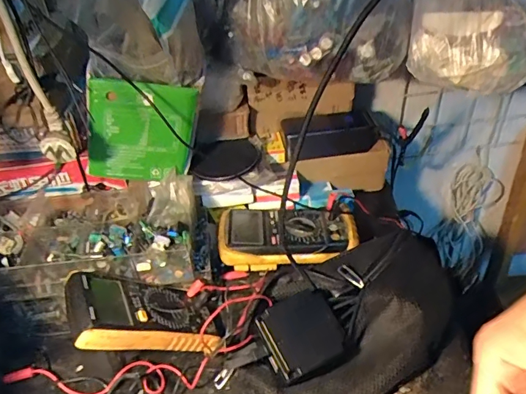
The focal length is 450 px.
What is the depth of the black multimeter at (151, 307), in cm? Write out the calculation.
Edge pixels: (70, 330), (219, 336)
Actual size ≈ 16.0 cm
Size in the image = √((219 − 70)² + (336 − 330)²) = 149 px
Depth = focal length × actual size ÷ size in the image = 450 × 16.0 ÷ 149 = 48.3 cm
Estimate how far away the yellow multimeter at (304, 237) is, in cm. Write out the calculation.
Edge pixels: (217, 239), (359, 239)
Actual size ≈ 19.6 cm
Size in the image = 359 − 217 = 142 px
Depth = focal length × actual size ÷ size in the image = 450 × 19.6 ÷ 142 = 62.1 cm
